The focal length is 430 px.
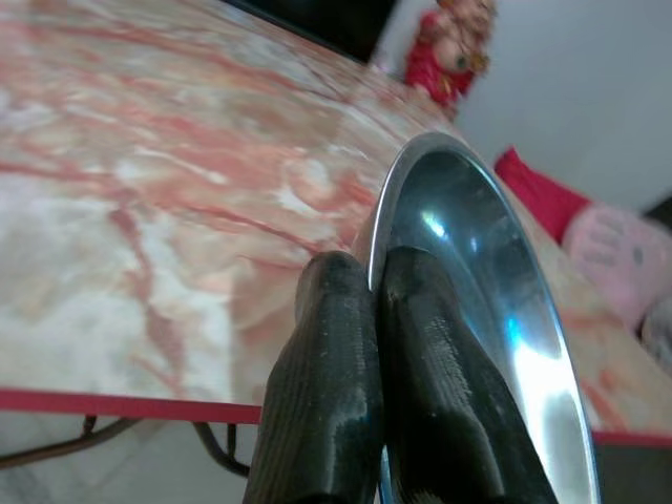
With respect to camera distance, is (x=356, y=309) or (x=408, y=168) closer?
(x=356, y=309)

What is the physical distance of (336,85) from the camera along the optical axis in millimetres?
711

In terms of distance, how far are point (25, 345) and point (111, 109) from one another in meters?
0.237

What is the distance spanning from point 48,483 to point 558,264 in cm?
94.8

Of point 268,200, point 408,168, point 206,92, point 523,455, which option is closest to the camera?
point 523,455

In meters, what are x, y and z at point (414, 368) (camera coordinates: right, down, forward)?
(0.011, 0.017, 0.063)

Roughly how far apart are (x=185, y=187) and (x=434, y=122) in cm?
62.4

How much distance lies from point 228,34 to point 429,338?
28.75 inches

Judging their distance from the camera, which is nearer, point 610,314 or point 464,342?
point 464,342

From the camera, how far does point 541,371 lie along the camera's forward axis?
0.711 ft

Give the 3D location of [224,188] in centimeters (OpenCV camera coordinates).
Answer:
(-9.1, -5.0, 33.3)

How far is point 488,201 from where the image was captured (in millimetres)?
202

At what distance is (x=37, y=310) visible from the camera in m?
0.195

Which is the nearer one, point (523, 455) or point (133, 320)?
point (523, 455)

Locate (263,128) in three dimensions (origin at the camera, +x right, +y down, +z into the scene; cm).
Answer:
(-8.2, -13.0, 44.9)

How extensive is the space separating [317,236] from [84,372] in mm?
191

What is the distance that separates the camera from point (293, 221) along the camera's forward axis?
0.340m

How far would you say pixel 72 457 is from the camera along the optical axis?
817 mm

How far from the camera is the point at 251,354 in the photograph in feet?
0.748

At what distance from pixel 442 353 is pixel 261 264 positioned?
23.2 cm

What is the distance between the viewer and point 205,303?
23.9 cm

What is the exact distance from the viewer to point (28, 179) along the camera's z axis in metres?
0.252

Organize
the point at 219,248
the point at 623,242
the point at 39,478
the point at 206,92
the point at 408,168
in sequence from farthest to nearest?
the point at 623,242
the point at 39,478
the point at 206,92
the point at 219,248
the point at 408,168
